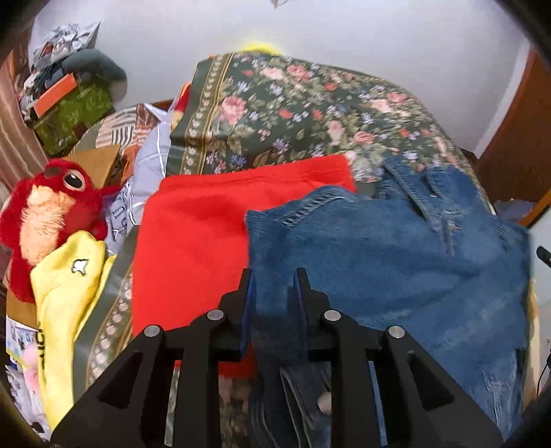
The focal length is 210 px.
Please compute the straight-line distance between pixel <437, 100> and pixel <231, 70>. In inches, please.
They're about 63.2 in apart.
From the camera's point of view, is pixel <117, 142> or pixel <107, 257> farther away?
Pixel <117, 142> sits farther back.
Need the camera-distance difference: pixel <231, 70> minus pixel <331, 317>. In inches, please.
Something like 10.0 in.
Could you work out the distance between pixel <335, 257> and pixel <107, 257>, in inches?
Roughly 12.2 in.
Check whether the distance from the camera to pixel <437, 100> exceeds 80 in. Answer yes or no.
no
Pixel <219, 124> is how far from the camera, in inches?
The camera is 11.8 in from pixel <219, 124>.
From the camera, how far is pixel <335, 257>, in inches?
I'd estimate 6.6 in.
